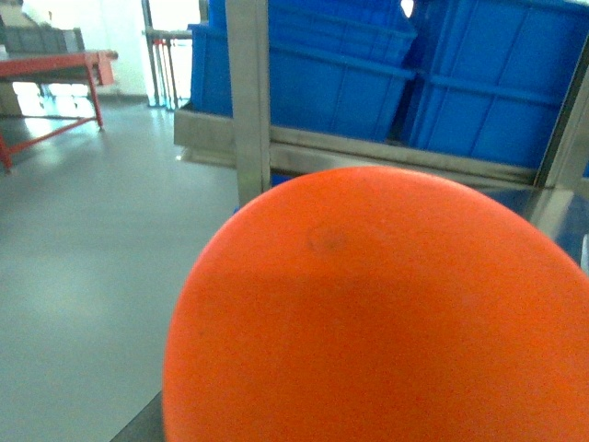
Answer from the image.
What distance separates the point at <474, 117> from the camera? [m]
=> 0.769
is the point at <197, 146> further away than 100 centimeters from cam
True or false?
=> false
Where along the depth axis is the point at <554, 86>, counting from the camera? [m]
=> 0.734
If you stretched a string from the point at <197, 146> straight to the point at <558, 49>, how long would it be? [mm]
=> 722
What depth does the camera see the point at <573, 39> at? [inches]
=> 27.3
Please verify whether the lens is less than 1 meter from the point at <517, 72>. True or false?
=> true
